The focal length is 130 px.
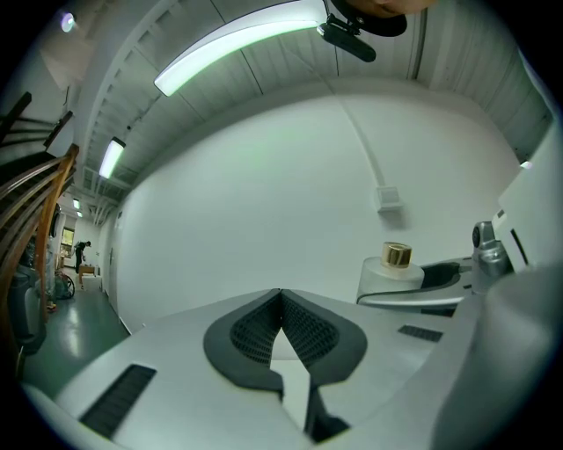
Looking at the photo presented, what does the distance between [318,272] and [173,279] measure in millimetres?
837

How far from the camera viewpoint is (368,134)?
0.53 meters

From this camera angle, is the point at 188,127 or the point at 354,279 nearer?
the point at 354,279

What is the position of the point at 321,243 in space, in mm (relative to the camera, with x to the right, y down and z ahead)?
(145, 68, 468)

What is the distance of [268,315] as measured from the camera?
0.08 m

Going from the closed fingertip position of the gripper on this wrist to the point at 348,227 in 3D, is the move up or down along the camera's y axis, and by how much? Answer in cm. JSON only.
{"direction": "up", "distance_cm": 4.3}

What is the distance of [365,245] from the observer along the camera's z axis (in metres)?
0.42

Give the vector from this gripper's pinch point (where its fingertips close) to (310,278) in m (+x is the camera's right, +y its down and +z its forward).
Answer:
(0.096, 0.138, 0.336)

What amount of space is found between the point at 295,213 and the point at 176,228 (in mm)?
798

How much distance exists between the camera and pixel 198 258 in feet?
2.05

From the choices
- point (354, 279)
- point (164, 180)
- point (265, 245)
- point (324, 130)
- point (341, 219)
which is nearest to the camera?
point (354, 279)

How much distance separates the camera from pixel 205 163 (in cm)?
84.9

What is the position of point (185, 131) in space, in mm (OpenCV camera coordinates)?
(-1164, -1127, 1198)

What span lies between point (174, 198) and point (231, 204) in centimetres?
63.2

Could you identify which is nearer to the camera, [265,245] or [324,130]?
[265,245]

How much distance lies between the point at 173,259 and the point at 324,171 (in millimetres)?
989

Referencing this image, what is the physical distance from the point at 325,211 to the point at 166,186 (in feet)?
4.45

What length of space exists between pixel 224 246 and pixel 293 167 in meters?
0.49

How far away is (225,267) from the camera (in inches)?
22.07

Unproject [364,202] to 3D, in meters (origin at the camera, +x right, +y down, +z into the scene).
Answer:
(0.317, -0.084, 0.457)

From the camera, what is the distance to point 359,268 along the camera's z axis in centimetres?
40.5

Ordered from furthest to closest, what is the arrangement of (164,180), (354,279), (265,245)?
(164,180) > (265,245) > (354,279)

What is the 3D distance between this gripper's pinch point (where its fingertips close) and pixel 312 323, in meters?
0.05

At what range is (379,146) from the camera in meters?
0.49

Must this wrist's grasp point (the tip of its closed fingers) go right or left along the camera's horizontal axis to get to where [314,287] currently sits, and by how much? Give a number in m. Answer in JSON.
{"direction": "right", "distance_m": 0.107}

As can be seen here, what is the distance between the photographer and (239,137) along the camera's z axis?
803 mm

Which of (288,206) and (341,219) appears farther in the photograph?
(288,206)
